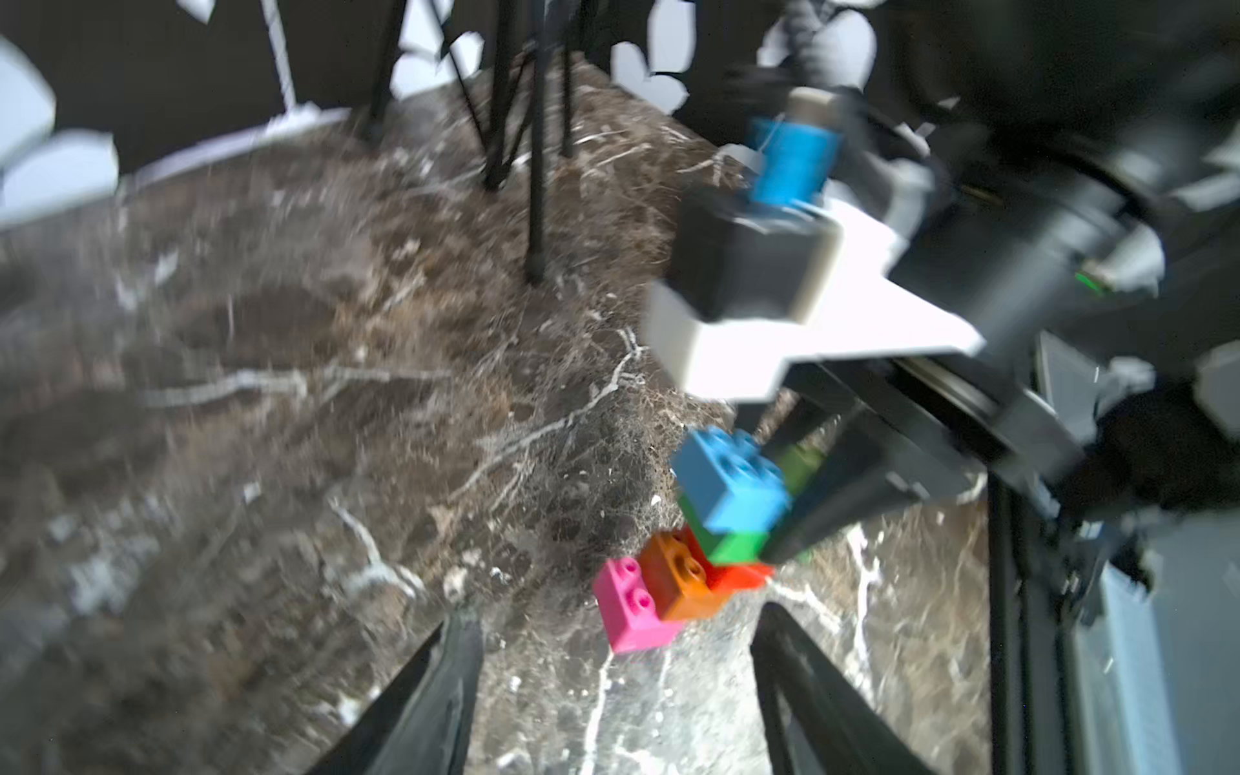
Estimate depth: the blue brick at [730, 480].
~15.4 cm.
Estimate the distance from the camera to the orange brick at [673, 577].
~18.8 cm.
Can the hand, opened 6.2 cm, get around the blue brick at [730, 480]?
Yes.
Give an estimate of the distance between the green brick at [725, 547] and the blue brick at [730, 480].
~3.2 cm.
